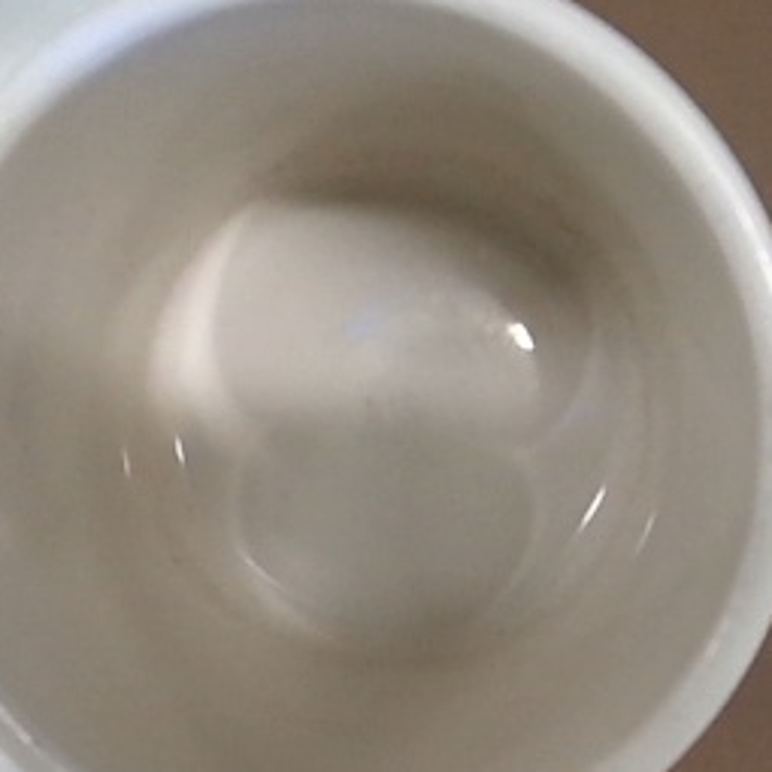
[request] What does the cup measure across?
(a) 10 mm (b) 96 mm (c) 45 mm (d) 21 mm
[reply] b
